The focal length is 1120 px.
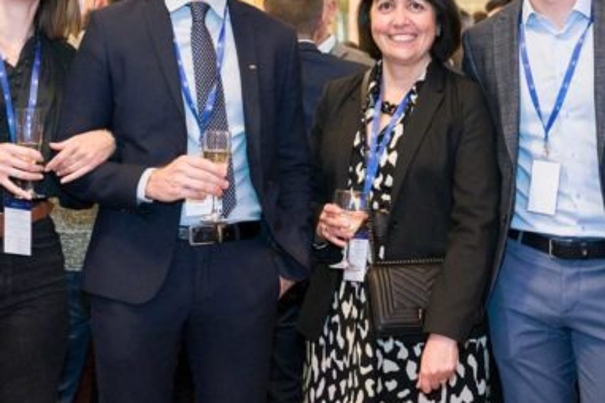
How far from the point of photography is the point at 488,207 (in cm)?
257

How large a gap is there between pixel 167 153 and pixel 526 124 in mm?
838

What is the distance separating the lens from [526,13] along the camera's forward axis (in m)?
2.67

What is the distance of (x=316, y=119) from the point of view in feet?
9.76

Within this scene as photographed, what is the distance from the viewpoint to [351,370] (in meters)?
2.74

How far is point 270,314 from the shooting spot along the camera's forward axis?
8.61 ft

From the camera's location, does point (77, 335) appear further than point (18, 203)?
Yes

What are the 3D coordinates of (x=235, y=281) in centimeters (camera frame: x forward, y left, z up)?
(256, 15, -18)

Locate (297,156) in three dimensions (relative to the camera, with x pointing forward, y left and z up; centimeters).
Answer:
(277, 1, 11)

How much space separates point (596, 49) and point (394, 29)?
0.49 m

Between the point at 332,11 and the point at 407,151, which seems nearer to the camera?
the point at 407,151

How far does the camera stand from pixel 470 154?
8.59 ft

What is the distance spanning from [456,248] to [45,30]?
1.08 meters

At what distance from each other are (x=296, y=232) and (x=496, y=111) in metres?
0.56

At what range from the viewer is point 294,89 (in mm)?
2766

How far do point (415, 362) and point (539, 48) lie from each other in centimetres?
81

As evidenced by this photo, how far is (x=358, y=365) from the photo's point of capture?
2.72 metres

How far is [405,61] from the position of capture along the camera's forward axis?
270 centimetres

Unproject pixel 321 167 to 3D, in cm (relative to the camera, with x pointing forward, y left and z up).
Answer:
(287, -5, 9)

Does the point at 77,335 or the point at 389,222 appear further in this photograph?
the point at 77,335

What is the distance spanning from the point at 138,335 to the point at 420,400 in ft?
2.28
